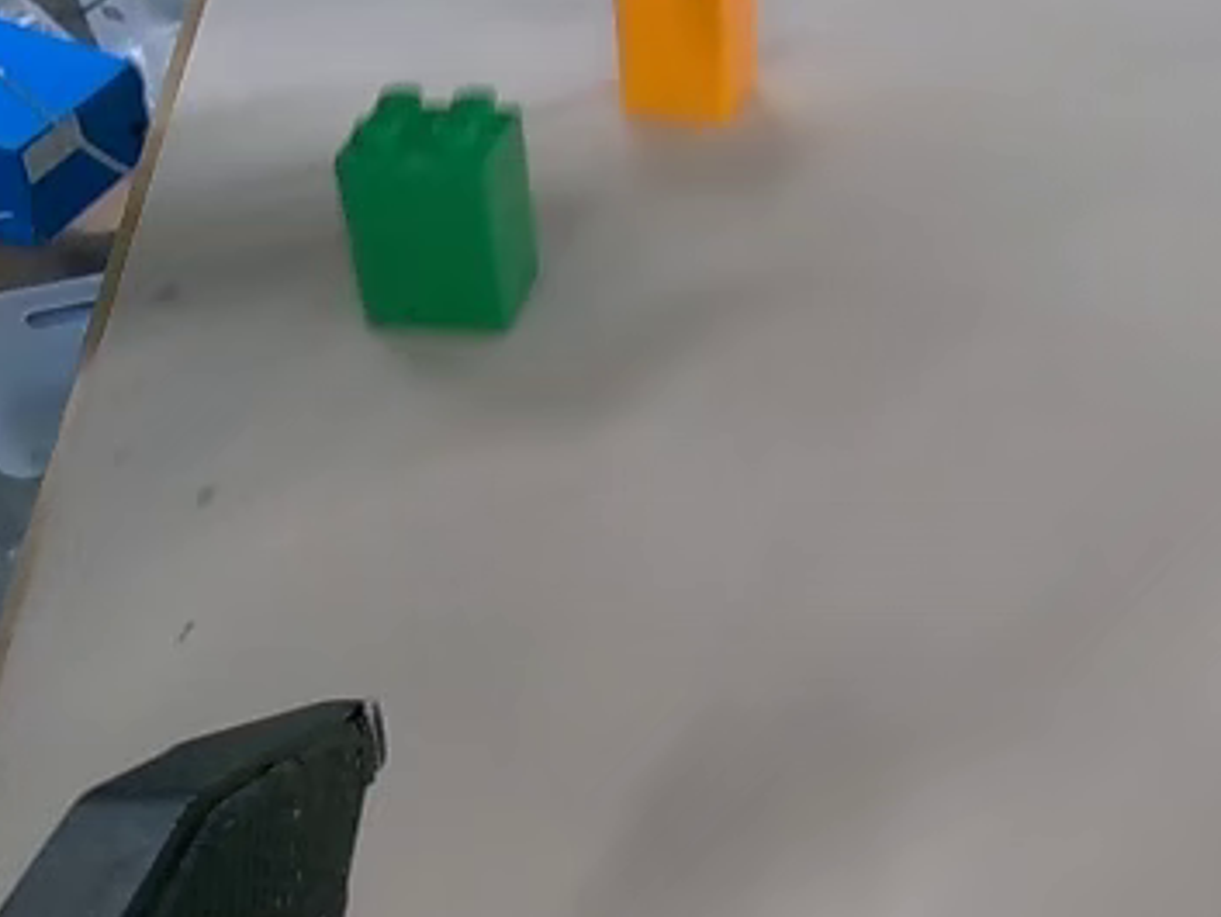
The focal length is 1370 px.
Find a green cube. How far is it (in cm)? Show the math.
Pixel: (434, 174)
Endpoints: (435, 105), (435, 327)
Span in the image = 327 - 105 = 222 px
Real span ~ 4.4 cm
Distance = focal length * real span / span in the image = 1370 * 4.4 / 222 = 27.2 cm
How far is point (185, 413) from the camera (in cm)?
28.2
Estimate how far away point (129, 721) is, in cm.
21.5
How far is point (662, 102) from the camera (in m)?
0.373
